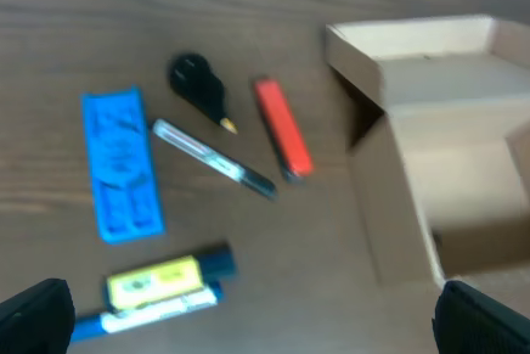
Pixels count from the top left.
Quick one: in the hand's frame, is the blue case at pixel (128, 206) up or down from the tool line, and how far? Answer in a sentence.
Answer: It's 0.118 m down in the gripper's frame.
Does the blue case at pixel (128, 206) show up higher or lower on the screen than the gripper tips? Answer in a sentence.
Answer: In the picture, the blue case at pixel (128, 206) appears higher than the gripper tips.
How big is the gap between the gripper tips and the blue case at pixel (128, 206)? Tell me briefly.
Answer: Close to 0.279 m.
